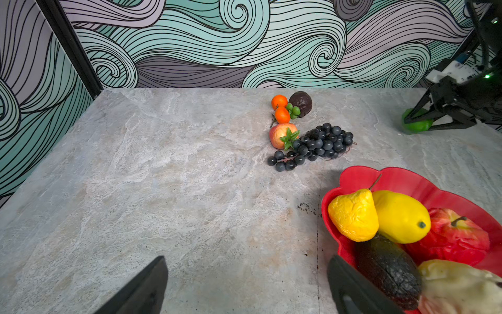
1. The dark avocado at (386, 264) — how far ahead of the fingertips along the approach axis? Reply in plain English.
Looking down the gripper's axis, the fingertips are behind the dark avocado at (386, 264) by 0.064 m.
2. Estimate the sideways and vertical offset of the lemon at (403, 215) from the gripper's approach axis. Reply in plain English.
Aligning the claw with the lemon at (403, 215) in the gripper's frame takes 0.195 m right and 0.064 m down.
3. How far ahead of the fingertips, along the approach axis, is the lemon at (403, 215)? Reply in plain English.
The fingertips would draw even with the lemon at (403, 215) after a forward move of 0.102 m.
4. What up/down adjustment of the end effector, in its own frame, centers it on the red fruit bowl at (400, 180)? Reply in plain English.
The gripper's vertical error to the red fruit bowl at (400, 180), expressed in its own frame, is 0.073 m down.
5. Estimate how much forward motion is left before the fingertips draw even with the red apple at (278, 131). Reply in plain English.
The fingertips would draw even with the red apple at (278, 131) after a forward move of 0.285 m.
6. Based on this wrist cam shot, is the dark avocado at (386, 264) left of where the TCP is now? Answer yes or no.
No.
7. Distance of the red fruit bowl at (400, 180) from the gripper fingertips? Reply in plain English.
Measured at the fingertips, my distance to the red fruit bowl at (400, 180) is 0.333 m.
